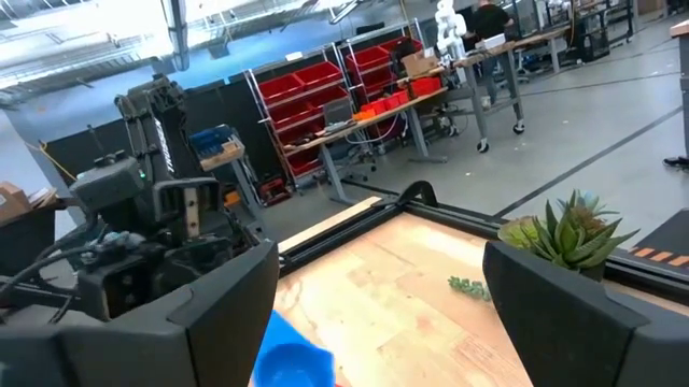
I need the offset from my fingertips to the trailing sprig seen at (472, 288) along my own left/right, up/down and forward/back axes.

Along the gripper's own axes, the trailing sprig seen at (472, 288) is offset from the fingertips by 14.8 centimetres to the right, 20.8 centimetres down and 27.2 centimetres forward.

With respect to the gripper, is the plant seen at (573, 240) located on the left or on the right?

Measured against the claw, the plant seen at (573, 240) lies right.

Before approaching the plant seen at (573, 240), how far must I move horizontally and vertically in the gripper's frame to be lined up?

To center the plant seen at (573, 240) on the tool axis, the gripper moves 20.1 centimetres to the right and 9.7 centimetres down.

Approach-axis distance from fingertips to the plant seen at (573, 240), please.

In the gripper's forward direction, the gap from the tips to the plant seen at (573, 240) measures 19.1 centimetres.

